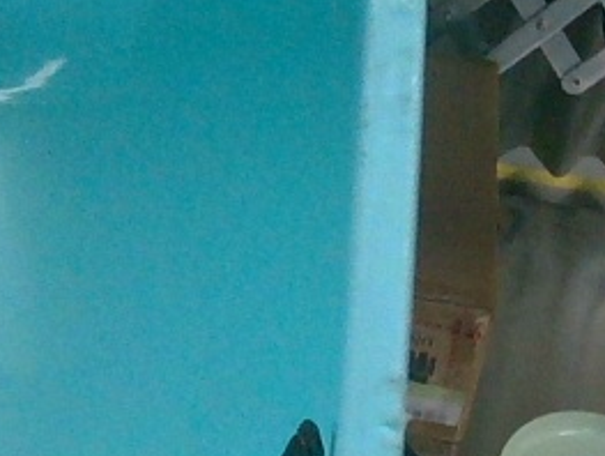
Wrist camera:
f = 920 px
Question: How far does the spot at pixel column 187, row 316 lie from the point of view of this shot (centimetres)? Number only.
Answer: 15.4

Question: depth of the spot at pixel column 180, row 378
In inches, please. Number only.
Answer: 6.0

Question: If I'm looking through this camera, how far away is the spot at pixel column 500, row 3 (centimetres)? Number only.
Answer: 117.7

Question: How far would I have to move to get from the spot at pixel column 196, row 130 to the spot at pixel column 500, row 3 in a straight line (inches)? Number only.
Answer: 42.6

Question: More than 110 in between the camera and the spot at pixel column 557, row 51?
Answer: No

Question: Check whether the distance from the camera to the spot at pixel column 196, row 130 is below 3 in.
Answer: No

